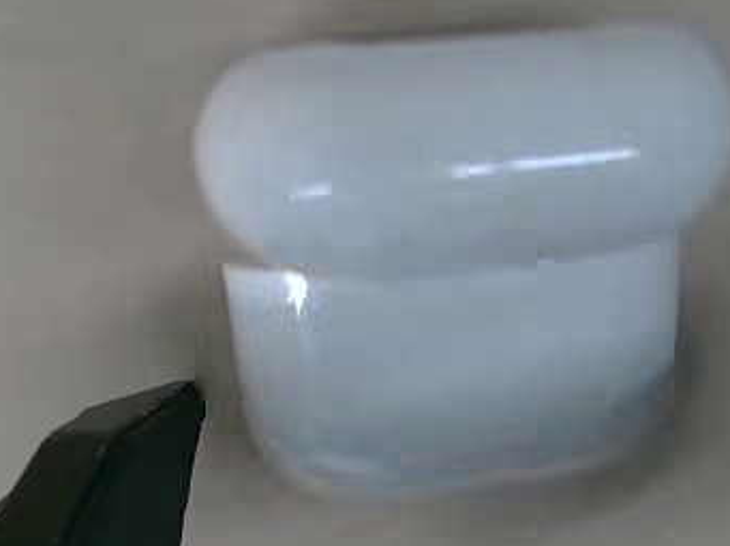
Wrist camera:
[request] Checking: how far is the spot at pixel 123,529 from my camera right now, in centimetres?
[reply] Somewhere near 7.1 centimetres.
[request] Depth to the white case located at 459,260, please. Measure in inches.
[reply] The white case located at 459,260 sits about 3.2 inches away.
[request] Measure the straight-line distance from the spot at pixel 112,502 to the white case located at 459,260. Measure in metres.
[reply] approx 0.038 metres
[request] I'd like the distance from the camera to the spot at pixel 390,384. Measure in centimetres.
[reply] The depth is 8.6 centimetres.
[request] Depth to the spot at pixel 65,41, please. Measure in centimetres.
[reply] The camera is 8.8 centimetres from the spot at pixel 65,41.
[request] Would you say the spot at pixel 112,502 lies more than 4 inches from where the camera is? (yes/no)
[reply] no
